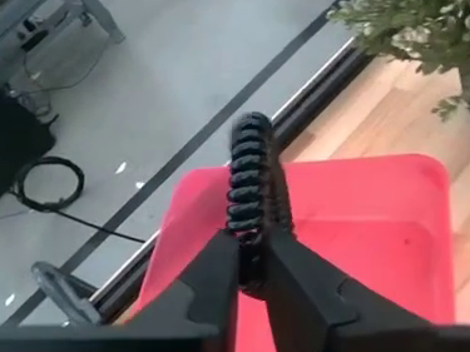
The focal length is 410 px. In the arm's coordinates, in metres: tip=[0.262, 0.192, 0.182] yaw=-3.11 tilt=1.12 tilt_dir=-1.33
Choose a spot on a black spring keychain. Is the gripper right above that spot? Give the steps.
Black spring keychain: at (248, 193)
Going straight down, the gripper lands at: (252, 248)
Gap right in the picture ~ 0.005 m
Gap up in the picture ~ 0.006 m
Picture right, in the arm's axes = (cos(yaw), sin(yaw)) = (cos(-3.11), sin(-3.11)) = (-1.000, -0.032)
Picture up, in the arm's axes = (-sin(yaw), cos(yaw)) = (0.032, -1.000)
Move = gap right * picture right + gap up * picture up = 0.005 * (-1.000, -0.032) + 0.006 * (0.032, -1.000) = (-0.005, -0.006) m
Target = tip + move = (0.262, 0.192) + (-0.005, -0.006) = (0.257, 0.186) m
Length of the move = sqrt((-0.005)**2 + (-0.006)**2) = 0.008 m
Lined up (within 0.02 m)? 0.008 < 0.02, so yes
